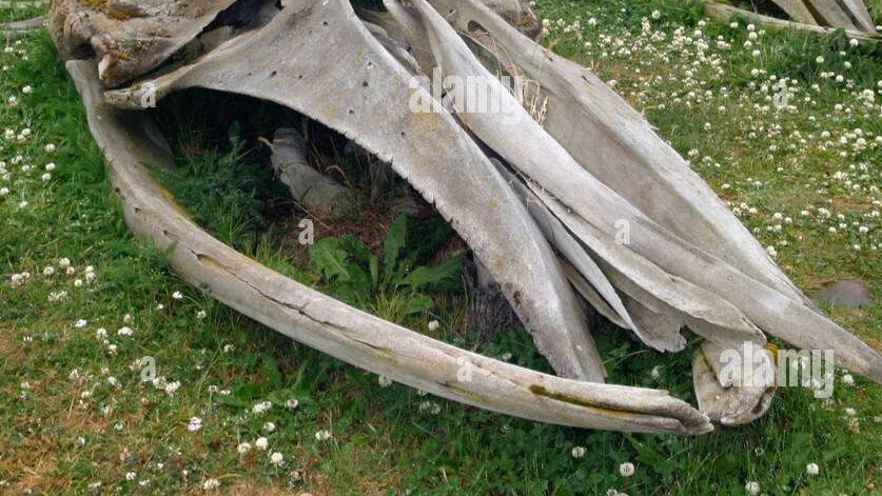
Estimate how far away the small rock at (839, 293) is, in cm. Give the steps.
Edges: (811, 296), (872, 296)
True span ≈ 28.1 cm
Span in the image = 872 − 811 = 61 px
Focal length ≈ 1080 px
Depth = focal length × true span / span in the image = 1080 × 28.1 / 61 = 497.5 cm
